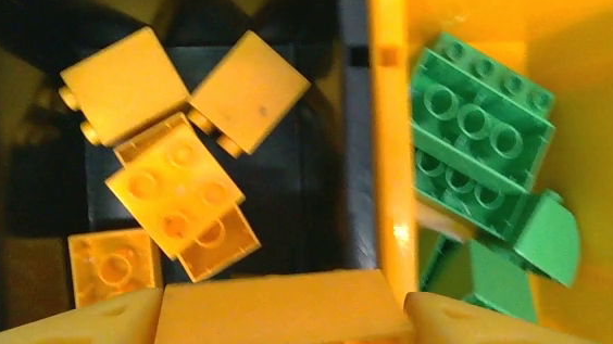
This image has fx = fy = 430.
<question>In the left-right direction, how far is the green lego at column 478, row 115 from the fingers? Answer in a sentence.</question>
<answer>The side-to-side move that centers the gripper on the green lego at column 478, row 115 is 78 mm right.</answer>
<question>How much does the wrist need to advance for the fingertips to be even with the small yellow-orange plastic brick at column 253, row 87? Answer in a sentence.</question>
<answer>Along the gripper's pointing direction, the small yellow-orange plastic brick at column 253, row 87 lies ahead of the fingertips by 96 mm.</answer>
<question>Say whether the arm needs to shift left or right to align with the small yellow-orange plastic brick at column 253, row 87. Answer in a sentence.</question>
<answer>Relative to my fingers, the small yellow-orange plastic brick at column 253, row 87 is on my left.</answer>
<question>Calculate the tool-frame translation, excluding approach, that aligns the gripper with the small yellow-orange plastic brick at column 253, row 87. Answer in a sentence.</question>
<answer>In the gripper frame, pointing the fingers straight at the small yellow-orange plastic brick at column 253, row 87 calls for a shift of 13 mm left and 22 mm up.</answer>
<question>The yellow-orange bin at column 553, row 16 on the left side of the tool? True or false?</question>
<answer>False.</answer>
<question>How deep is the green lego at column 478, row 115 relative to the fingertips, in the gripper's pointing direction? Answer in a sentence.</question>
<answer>The along-axis distance from the fingertips to the green lego at column 478, row 115 works out to 93 mm.</answer>
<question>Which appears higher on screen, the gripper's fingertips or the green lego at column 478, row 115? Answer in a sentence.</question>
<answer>In the 2D image, the green lego at column 478, row 115 appears higher than the gripper's fingertips.</answer>
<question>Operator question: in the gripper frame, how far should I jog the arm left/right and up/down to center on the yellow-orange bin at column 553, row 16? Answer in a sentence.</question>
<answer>The sideways and vertical offset from the gripper's axis to the yellow-orange bin at column 553, row 16 is 110 mm right and 47 mm up.</answer>
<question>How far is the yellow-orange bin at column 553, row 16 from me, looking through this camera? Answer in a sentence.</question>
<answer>The yellow-orange bin at column 553, row 16 sits 174 mm from the camera.</answer>
